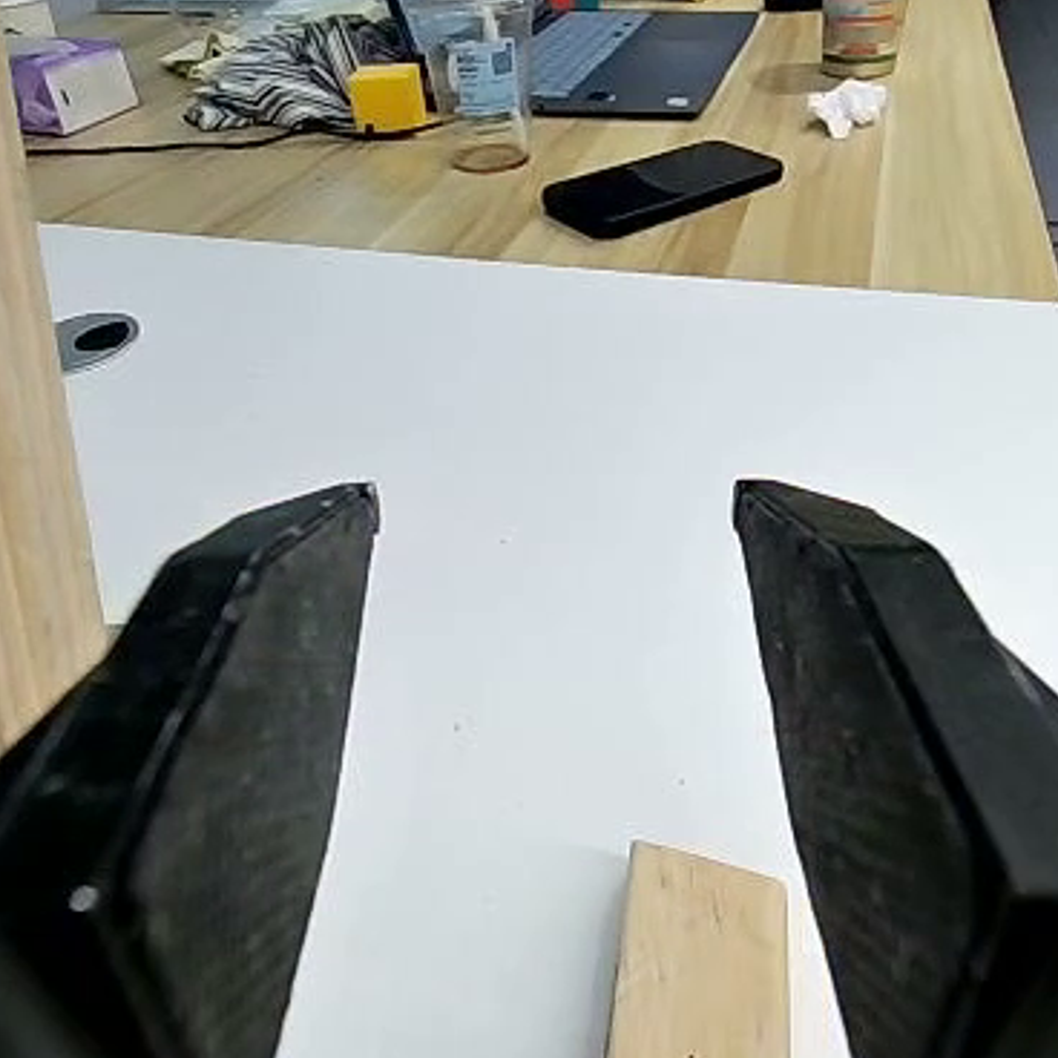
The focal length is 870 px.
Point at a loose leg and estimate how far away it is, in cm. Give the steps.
Position in the image: (697, 1027)
Endpoints: (616, 991), (789, 991)
Apparent span = 789 − 616 = 173 px
Real span ≈ 3.5 cm
Depth = focal length × real span / apparent span = 870 × 3.5 / 173 = 17.6 cm
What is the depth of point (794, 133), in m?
0.675
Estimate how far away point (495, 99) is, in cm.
64.3
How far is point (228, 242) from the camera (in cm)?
55.1
